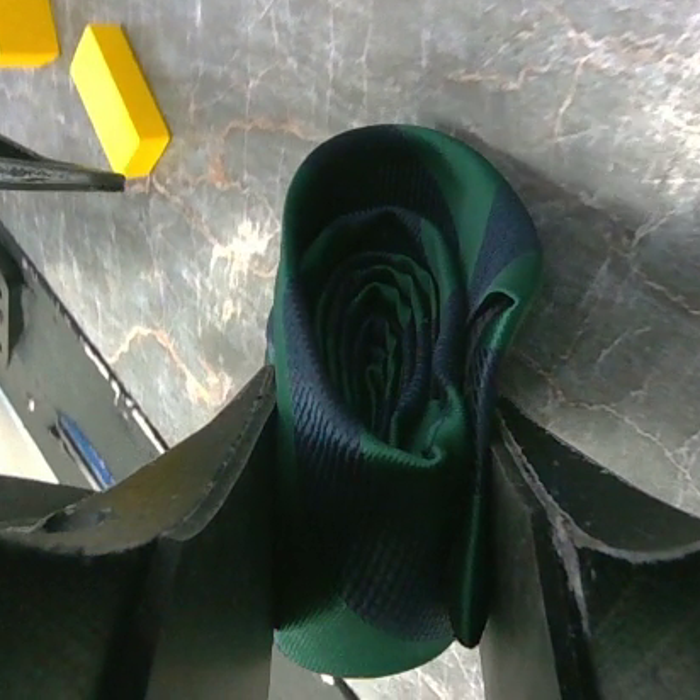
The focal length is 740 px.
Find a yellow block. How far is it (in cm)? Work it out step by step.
Location: (109, 80)
Endpoints: (86, 28), (149, 171)
Span in the image = sqrt((149 - 86)^2 + (171 - 28)^2) = 156 px
Real span: about 5.5 cm
Distance = focal length * real span / span in the image = 740 * 5.5 / 156 = 26.1 cm
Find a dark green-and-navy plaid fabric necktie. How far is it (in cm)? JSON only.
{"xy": [410, 270], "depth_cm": 14.7}
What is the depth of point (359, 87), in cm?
19.0
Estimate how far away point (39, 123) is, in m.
0.340
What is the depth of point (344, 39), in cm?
19.0
